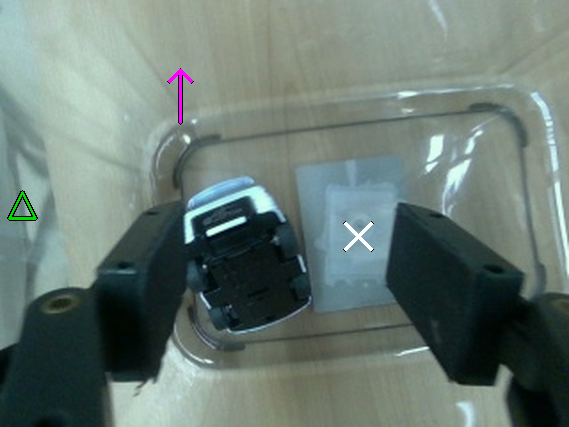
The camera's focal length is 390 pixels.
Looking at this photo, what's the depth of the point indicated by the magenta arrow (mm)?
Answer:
186 millimeters
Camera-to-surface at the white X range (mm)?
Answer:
189 millimeters
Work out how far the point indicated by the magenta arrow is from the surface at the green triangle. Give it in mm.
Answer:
103 millimeters
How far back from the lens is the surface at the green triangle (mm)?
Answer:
179 millimeters
